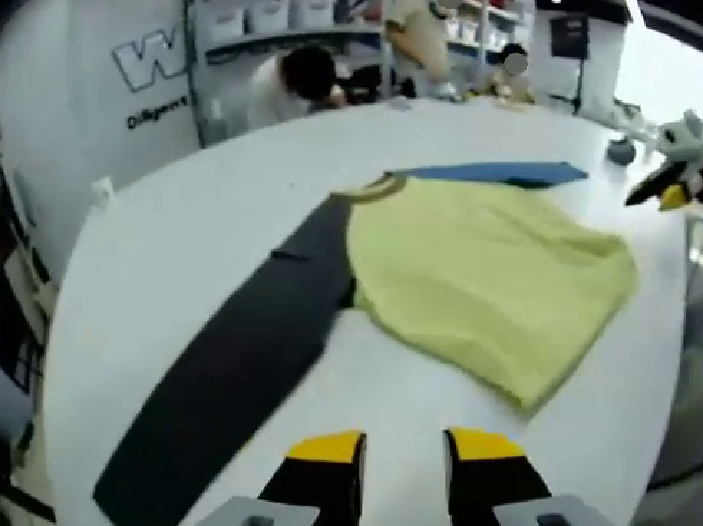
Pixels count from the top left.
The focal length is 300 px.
1. Depth reading at the white round table at column 192, row 208? Use cm.
49.7 cm
2. From the viewpoint of this shot, is the yellow cloth shirt at column 487, row 285 under 10 cm away? Answer yes or no.
No
3. Quick one: depth of the spot at pixel column 197, row 139? Use cm.
221.0 cm
4. Checking: how far is the spot at pixel column 170, row 154 from my camera right now? Use cm.
211.5 cm
